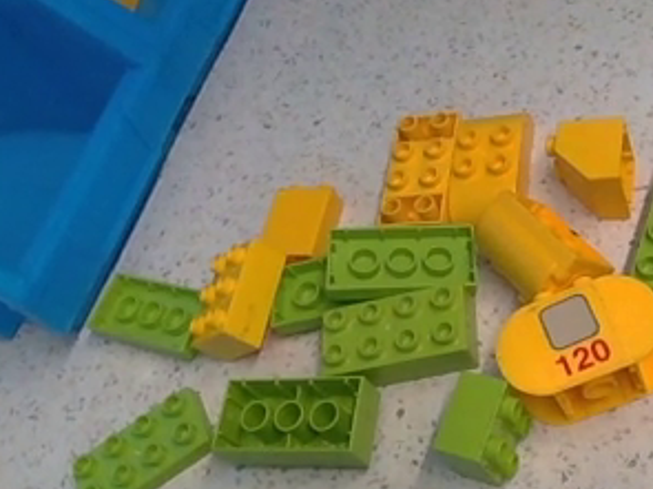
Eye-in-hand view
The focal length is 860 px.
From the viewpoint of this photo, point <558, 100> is 40.7 centimeters away.
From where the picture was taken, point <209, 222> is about 46.8 centimeters away.
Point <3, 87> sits 54.0 centimeters from the camera.
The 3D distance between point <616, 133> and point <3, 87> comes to 36.7 centimeters.
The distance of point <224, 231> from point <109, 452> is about 12.4 centimeters.
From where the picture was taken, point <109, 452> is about 40.0 centimeters away.
